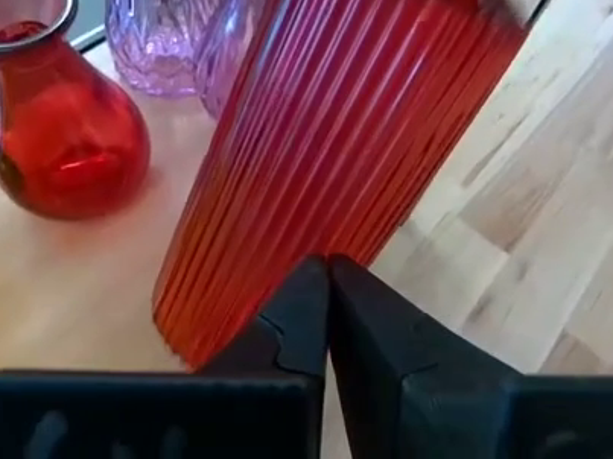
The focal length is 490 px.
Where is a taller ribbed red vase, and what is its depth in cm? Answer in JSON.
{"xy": [390, 38], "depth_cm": 9.4}
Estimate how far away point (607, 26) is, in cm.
42.4
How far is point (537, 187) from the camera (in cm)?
32.3
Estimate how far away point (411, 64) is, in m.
0.095
